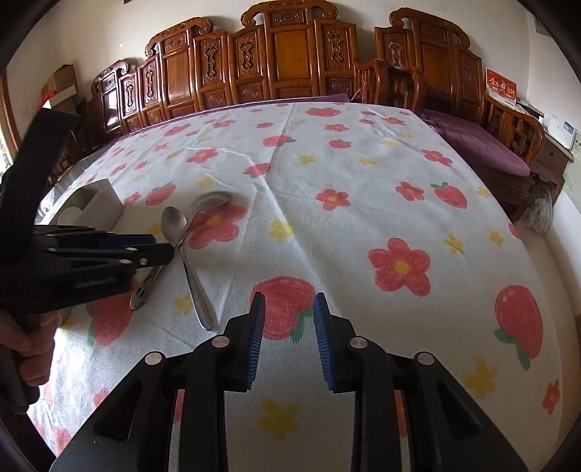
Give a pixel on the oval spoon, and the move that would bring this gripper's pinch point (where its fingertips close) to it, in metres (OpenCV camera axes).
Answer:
(173,222), offset (-0.119, -0.060, 0.078)

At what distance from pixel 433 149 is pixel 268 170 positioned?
0.283 metres

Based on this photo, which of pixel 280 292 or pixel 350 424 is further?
pixel 280 292

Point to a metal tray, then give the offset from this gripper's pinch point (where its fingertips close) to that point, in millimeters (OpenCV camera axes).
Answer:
[105,203], offset (-242, -91, 88)

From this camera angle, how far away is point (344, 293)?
15.3 centimetres

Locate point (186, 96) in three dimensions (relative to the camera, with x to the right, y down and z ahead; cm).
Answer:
(-63.1, -90.9, 103.7)

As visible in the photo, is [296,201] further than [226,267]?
Yes

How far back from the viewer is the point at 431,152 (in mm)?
292

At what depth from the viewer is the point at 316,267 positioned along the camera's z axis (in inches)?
6.69

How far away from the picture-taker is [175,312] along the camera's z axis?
15.2cm

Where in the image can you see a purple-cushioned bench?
[483,145]

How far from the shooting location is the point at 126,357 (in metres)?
0.125

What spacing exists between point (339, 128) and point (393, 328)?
34.8 centimetres

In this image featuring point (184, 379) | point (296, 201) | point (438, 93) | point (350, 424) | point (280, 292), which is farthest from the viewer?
point (438, 93)

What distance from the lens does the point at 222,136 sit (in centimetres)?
38.2

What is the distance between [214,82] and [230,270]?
130.5cm

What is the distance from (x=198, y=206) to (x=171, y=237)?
46 mm

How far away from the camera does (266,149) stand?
317 millimetres

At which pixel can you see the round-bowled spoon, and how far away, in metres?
(212, 200), 0.232 metres

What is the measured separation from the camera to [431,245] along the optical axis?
0.564 ft

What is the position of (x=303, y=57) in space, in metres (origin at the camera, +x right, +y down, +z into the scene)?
(0.073, -0.976, 0.856)
